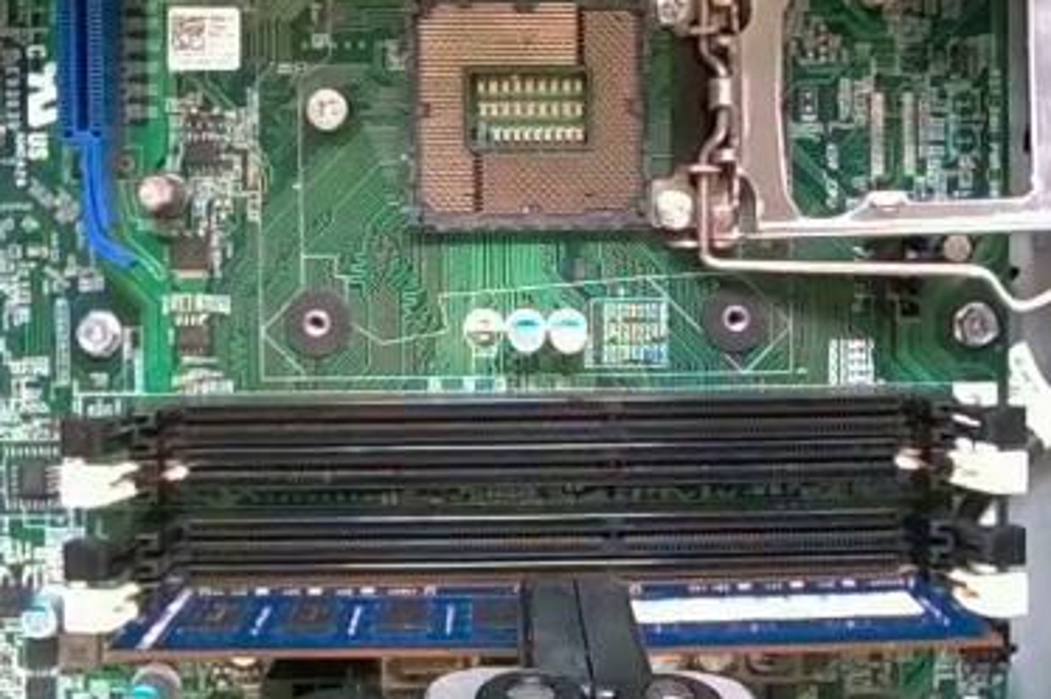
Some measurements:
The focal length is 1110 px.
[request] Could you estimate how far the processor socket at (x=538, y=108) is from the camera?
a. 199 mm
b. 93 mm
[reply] a. 199 mm
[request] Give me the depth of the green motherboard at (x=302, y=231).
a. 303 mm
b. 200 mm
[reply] b. 200 mm
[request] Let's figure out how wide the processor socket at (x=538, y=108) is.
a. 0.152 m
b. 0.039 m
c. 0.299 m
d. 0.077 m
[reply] b. 0.039 m
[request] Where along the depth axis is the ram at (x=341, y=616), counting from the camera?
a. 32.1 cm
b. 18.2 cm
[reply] b. 18.2 cm
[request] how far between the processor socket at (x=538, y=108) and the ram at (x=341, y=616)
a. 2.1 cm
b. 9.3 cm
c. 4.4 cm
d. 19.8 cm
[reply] b. 9.3 cm
